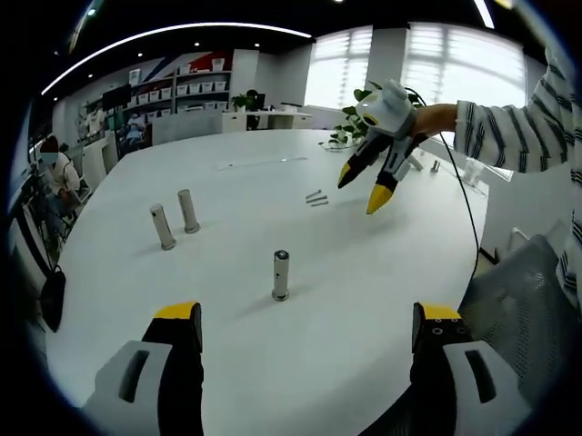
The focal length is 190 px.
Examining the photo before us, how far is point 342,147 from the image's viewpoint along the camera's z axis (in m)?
0.830

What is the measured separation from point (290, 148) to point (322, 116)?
312.6 cm

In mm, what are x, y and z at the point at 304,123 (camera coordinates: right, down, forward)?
(4, -1663, 2950)

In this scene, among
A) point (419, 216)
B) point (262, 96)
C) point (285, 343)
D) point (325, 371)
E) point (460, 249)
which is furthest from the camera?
point (262, 96)

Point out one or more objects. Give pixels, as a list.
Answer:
- curved ceiling light strip [184,26]
- grey mesh chair [527,291]

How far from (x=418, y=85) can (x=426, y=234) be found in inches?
99.96

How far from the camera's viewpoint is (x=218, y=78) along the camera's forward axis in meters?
3.311

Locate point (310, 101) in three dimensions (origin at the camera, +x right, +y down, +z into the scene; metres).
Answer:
(0.138, -2.544, 3.464)

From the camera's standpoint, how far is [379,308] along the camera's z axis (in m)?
0.194

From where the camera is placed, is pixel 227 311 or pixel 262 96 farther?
pixel 262 96

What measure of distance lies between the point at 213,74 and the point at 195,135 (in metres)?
4.117

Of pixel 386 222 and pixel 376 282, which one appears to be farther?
pixel 386 222

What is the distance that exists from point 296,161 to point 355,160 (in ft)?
0.991

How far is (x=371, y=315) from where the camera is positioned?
0.611 feet

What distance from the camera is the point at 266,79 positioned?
405.7cm

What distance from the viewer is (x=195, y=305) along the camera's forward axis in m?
0.089

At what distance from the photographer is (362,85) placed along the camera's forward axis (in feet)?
7.968

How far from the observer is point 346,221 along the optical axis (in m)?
0.336
